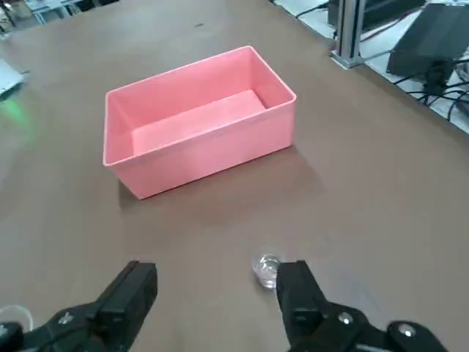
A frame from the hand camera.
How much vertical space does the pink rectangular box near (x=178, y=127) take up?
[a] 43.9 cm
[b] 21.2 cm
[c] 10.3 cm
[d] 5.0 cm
c
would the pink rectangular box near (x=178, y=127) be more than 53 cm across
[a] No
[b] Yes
a
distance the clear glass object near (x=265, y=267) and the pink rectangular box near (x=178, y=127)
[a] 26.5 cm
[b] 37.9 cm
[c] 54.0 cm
b
